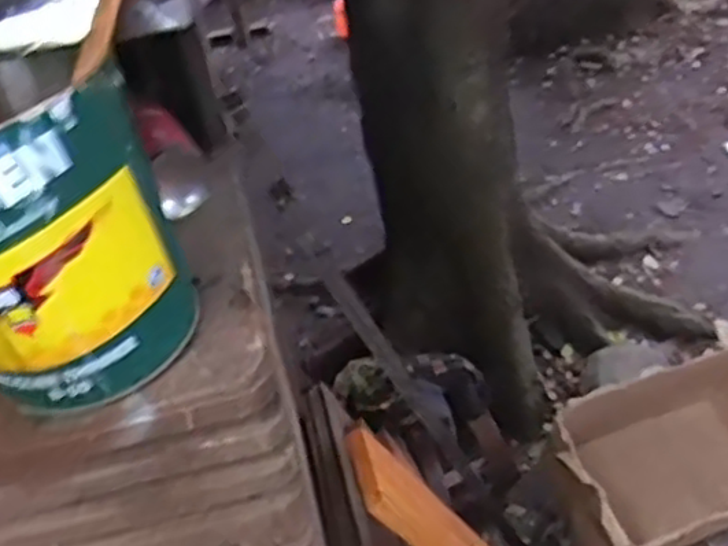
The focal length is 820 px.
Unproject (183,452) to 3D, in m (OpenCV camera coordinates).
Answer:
(-0.130, 0.128, 0.588)

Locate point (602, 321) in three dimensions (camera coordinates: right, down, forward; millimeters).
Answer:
(595, 122, 2079)

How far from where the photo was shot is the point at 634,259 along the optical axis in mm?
2490

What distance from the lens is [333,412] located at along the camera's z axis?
1223 mm

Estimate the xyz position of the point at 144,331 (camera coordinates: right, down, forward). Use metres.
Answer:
(-0.149, 0.039, 0.554)

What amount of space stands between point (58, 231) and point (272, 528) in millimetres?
298

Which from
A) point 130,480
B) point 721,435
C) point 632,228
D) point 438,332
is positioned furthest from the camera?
point 632,228

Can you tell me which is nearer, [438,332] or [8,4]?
[8,4]

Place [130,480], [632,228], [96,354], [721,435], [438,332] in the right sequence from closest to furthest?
[96,354] → [130,480] → [721,435] → [438,332] → [632,228]

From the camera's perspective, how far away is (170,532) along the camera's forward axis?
24.88 inches

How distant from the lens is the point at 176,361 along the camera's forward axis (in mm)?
574

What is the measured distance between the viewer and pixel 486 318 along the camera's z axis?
1.854m

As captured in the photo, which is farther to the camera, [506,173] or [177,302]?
[506,173]

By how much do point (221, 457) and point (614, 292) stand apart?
1.724 meters

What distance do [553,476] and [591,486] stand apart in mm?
122

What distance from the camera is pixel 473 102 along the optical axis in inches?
61.62

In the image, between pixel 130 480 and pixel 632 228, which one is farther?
pixel 632 228

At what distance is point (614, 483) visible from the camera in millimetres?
1785

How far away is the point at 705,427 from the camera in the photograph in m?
1.665

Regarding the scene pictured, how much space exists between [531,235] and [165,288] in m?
1.547

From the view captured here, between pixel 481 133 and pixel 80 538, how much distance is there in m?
1.183

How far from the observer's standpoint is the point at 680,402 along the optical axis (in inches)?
65.87

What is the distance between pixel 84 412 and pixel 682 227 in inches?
94.41
